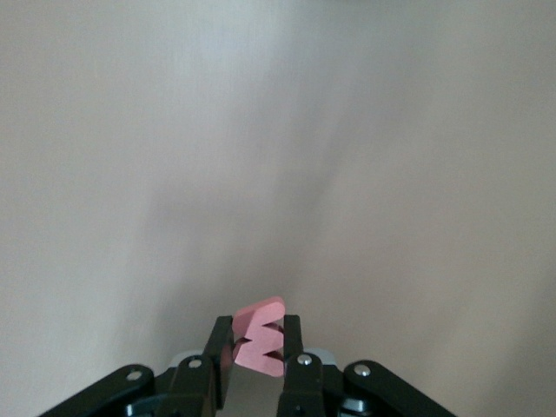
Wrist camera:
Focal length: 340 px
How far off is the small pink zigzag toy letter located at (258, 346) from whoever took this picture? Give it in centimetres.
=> Roughly 14.7 centimetres
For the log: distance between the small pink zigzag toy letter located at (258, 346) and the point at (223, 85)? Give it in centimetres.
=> Roughly 17.6 centimetres
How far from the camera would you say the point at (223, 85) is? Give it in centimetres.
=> Roughly 23.8 centimetres
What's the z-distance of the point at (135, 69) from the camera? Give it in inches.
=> Roughly 9.0 inches
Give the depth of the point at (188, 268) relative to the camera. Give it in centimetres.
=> Roughly 26.1 centimetres
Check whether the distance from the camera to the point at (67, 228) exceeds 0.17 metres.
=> Yes
